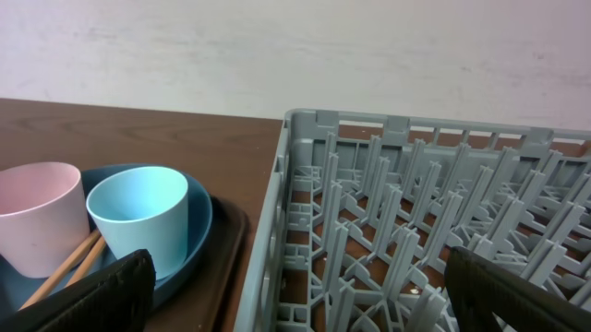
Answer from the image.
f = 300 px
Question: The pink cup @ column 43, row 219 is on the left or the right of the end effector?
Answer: left

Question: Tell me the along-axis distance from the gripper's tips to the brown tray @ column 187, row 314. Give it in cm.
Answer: about 10.0 cm

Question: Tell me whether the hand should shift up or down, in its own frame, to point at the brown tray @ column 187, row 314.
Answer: down

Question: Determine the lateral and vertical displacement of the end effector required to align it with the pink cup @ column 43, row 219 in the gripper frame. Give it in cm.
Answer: 19.2 cm left, then 6.2 cm down

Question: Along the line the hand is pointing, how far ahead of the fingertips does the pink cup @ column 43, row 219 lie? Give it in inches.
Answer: about 4.6 in

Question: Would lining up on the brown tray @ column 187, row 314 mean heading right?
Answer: no

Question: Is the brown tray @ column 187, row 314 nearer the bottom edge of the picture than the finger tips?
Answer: yes

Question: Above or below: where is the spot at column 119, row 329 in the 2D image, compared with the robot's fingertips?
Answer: below

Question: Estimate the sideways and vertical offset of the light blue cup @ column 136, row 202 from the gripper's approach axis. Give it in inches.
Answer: 5.8 in left, then 3.0 in down

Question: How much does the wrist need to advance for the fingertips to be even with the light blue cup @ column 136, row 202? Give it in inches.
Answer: about 6.5 in

